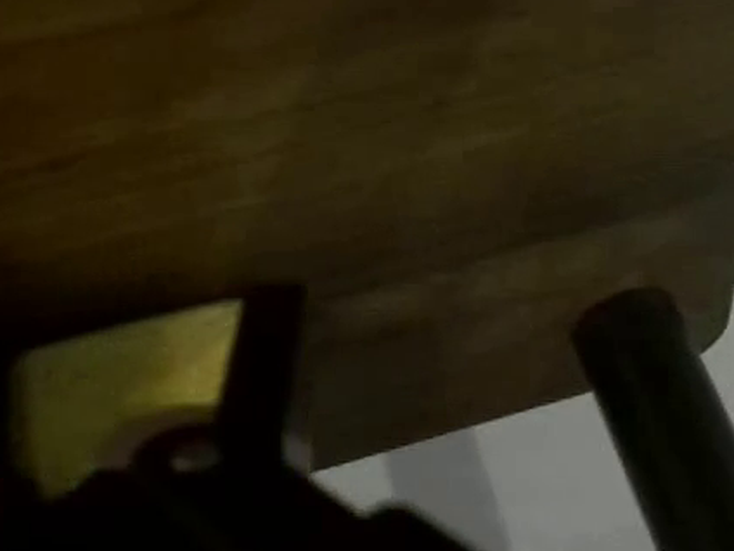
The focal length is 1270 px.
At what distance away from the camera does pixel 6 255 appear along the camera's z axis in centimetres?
25.5

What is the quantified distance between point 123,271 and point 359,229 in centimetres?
5.1

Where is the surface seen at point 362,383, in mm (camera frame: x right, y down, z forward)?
(-1, 28, 328)

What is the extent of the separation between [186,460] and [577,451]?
0.36 meters

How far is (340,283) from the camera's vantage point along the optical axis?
0.952 feet

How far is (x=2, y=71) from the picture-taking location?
0.22 metres

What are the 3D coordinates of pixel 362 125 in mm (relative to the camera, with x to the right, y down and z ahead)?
(-1, -30, 251)

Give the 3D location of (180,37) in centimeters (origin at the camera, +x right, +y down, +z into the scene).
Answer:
(-3.2, -4.2, 22.3)

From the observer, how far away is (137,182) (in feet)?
0.81

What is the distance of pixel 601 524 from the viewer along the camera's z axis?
1.465ft

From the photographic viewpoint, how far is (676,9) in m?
0.25

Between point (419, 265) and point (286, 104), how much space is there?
6.5cm

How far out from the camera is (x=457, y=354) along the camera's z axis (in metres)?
0.33

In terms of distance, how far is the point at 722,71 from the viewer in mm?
265

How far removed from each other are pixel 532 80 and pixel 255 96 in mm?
57

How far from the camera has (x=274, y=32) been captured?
0.23 metres
